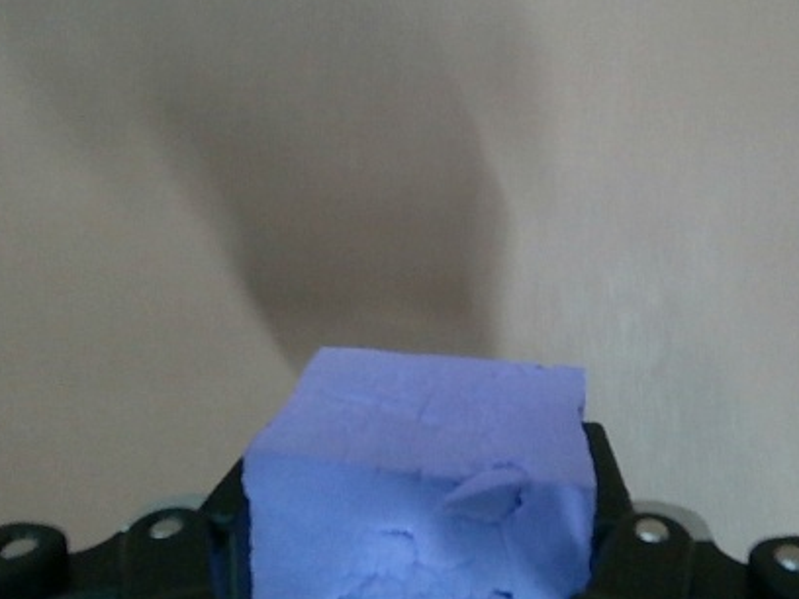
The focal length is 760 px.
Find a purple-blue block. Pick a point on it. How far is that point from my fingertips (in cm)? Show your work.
Where the fingertips would meet: at (434, 483), depth ≈ 16.4 cm
Purple-blue block: at (422, 486), depth ≈ 12.1 cm
Forward = object depth − fingertip depth = 12.1 − 16.4 = -4.3 cm
Right of the fingertips ≈ 0.1 cm
Down from the fingertips ≈ -1.6 cm
Total distance = √(forward² + right² + down²) = √((-4.3)² + 0.1² + (-1.6)²) = 4.6 cm
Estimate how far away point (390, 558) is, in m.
0.122
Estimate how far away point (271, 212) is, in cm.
22.5
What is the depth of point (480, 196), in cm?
22.6
